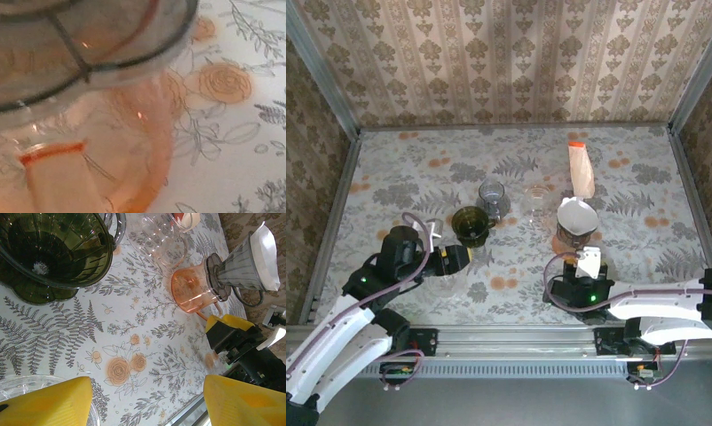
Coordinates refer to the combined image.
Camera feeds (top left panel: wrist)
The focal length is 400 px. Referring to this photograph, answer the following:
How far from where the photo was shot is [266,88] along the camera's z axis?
0.206 meters

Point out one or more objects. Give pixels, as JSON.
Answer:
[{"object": "orange glass carafe", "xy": [11, 183]}]

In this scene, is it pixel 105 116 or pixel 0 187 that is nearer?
pixel 0 187

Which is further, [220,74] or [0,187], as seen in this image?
[220,74]

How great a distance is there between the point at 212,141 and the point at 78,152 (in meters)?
0.100

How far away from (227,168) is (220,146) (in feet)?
0.036

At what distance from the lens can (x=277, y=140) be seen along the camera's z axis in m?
0.187

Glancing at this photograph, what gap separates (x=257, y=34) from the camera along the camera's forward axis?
22.8 cm

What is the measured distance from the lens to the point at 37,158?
0.299 feet

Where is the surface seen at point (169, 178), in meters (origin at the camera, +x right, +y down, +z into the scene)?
(0.011, 0.031, 0.170)

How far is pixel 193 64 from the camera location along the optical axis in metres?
0.210

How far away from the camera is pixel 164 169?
17.2 centimetres

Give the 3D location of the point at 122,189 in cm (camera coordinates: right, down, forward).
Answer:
(-0.9, 3.5, 16.5)

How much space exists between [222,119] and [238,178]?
3.1 centimetres

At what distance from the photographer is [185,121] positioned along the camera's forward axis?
0.188 meters

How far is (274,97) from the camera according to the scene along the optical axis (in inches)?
7.97
